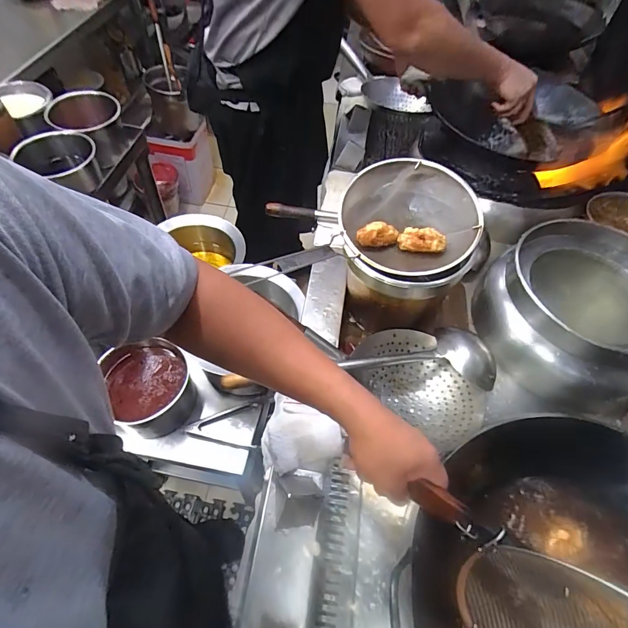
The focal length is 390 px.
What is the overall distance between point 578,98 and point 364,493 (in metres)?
1.035

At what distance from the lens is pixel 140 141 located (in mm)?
923

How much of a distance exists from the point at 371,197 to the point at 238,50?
0.366m

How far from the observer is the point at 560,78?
99.8cm

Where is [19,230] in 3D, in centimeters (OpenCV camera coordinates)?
(-15.6, -4.4, 20.5)

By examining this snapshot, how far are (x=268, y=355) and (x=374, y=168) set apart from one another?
488 mm

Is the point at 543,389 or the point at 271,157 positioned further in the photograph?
the point at 271,157

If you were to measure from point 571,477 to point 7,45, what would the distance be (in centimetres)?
174.7

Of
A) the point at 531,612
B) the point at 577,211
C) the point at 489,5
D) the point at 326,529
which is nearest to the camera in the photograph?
the point at 531,612

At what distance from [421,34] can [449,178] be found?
243 mm

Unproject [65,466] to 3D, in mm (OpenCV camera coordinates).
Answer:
(-141, 86, 219)

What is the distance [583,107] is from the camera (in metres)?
0.916

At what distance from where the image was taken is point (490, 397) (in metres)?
0.717

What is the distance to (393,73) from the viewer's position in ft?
3.824

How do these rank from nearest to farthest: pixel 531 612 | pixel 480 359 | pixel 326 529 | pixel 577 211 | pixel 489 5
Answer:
pixel 531 612 < pixel 326 529 < pixel 480 359 < pixel 577 211 < pixel 489 5

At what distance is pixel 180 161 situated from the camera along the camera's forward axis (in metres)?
1.642

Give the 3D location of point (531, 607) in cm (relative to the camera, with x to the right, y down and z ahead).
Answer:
(24.8, 33.5, 44.1)

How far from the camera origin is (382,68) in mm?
1154

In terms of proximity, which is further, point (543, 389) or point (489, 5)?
point (489, 5)

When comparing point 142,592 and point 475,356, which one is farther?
point 475,356

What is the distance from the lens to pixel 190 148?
5.246 feet

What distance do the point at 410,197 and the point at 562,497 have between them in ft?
1.739

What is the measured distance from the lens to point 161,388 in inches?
32.78
